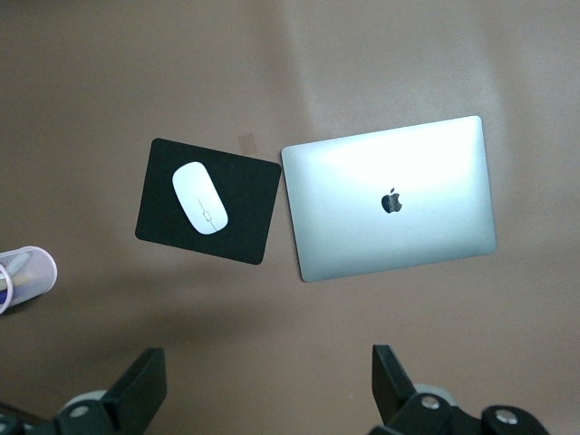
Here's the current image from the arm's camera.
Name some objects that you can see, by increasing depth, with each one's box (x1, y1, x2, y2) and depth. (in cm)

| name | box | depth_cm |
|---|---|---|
| white pen cup | [0, 246, 57, 314] | 51.2 |
| white computer mouse | [172, 161, 228, 235] | 52.1 |
| silver laptop | [282, 116, 496, 282] | 53.1 |
| black mouse pad | [135, 139, 281, 265] | 54.1 |

